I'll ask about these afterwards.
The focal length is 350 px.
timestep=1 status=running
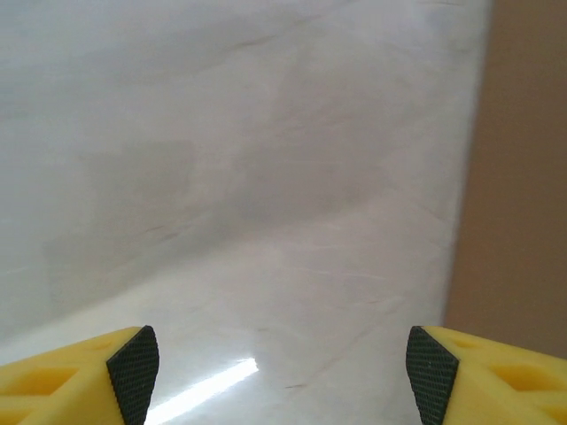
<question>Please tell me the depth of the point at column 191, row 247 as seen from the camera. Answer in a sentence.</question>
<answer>From where the picture was taken, the point at column 191, row 247 is about 117 mm away.</answer>
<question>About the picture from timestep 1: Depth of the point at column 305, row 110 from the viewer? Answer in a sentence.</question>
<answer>The scene depth at the point at column 305, row 110 is 125 mm.</answer>
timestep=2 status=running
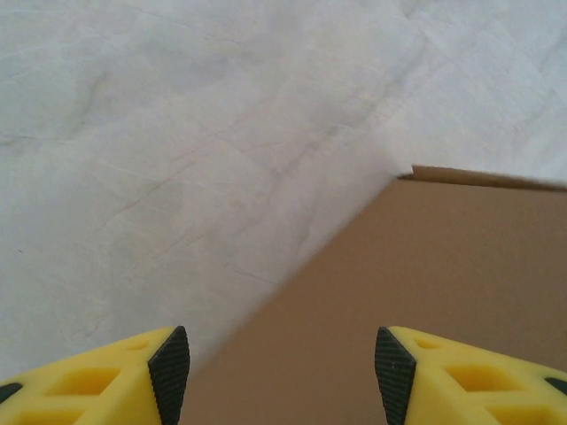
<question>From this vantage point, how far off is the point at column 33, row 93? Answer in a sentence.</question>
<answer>The distance between the lens and the point at column 33, row 93 is 171 mm.</answer>
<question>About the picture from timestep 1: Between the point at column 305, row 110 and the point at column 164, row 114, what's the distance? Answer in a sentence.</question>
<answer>Going straight from the point at column 305, row 110 to the point at column 164, row 114 covers 49 mm.</answer>
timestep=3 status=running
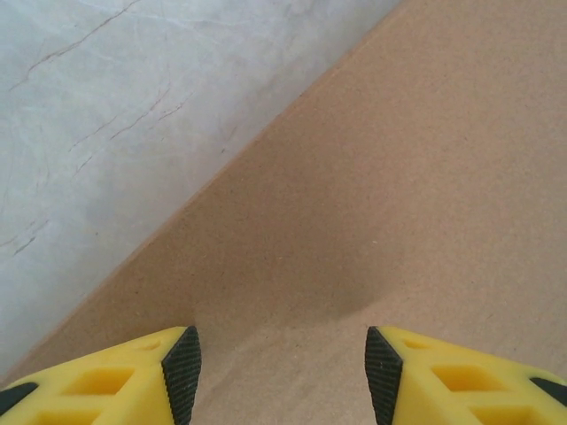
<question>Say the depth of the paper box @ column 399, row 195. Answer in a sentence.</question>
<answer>In camera coordinates, the paper box @ column 399, row 195 has a depth of 133 mm.</answer>
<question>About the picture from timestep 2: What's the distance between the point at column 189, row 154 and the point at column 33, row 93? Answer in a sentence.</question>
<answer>distance from the point at column 189, row 154 to the point at column 33, row 93 is roughly 80 mm</answer>
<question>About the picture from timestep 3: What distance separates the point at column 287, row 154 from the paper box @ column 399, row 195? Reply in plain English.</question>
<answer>Straight-line distance, the point at column 287, row 154 to the paper box @ column 399, row 195: 47 mm.</answer>
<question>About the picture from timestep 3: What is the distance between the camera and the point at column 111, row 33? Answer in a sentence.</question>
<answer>The picture puts the point at column 111, row 33 at a depth of 121 mm.</answer>
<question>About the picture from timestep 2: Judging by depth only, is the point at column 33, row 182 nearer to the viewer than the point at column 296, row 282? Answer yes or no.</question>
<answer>yes</answer>
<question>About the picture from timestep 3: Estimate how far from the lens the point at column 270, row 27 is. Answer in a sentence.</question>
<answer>The distance between the camera and the point at column 270, row 27 comes out to 139 mm.</answer>
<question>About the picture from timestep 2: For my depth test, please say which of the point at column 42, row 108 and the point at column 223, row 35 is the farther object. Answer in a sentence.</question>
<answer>Between the point at column 42, row 108 and the point at column 223, row 35, the greater distance from the camera belongs to the point at column 223, row 35.</answer>
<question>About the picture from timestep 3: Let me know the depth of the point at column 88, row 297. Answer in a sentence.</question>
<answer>Relative to the camera, the point at column 88, row 297 sits at a depth of 135 mm.</answer>
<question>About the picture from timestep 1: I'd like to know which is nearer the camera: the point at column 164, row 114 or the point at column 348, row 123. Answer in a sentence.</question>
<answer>Looking at the point at column 164, row 114 and the point at column 348, row 123, the camera sits closer to the point at column 164, row 114.</answer>
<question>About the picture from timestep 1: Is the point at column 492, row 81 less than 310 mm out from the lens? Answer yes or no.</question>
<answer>yes</answer>
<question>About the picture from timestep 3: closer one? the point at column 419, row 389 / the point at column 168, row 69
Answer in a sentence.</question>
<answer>Looking at the point at column 419, row 389 and the point at column 168, row 69, the camera sits closer to the point at column 419, row 389.</answer>
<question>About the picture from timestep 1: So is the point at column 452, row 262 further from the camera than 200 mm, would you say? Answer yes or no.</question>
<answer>no</answer>
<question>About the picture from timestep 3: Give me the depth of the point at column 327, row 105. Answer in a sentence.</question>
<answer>The point at column 327, row 105 has a depth from the camera of 120 mm.</answer>
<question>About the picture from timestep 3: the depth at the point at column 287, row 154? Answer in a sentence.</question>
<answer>The scene depth at the point at column 287, row 154 is 119 mm.</answer>
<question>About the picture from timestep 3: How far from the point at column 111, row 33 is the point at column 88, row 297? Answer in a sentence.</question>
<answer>A straight line from the point at column 88, row 297 to the point at column 111, row 33 would be 99 mm long.</answer>
